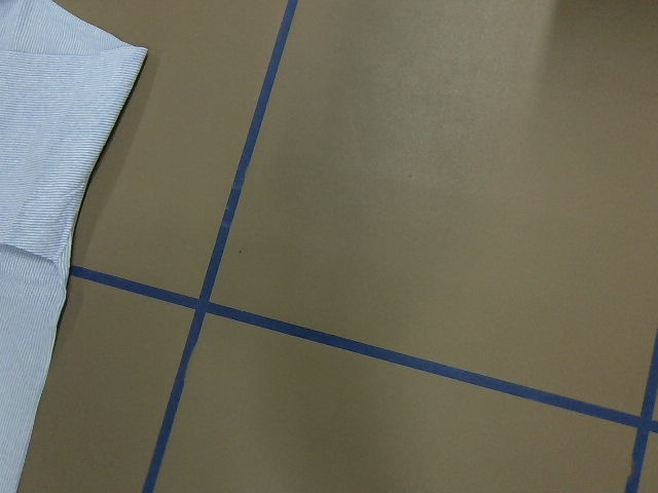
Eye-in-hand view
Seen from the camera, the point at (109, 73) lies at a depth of 18.2 in.
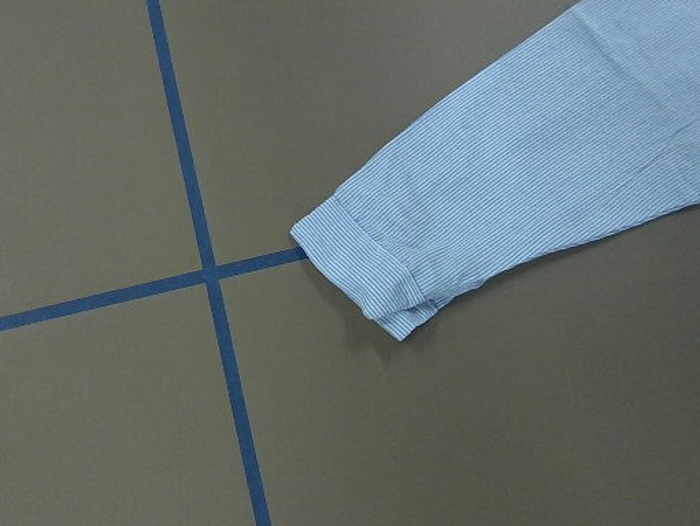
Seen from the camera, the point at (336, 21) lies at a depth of 19.7 in.
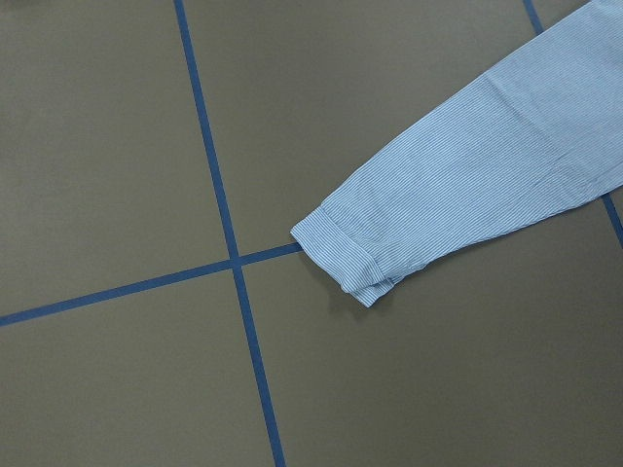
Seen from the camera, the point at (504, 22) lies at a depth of 20.7 in.
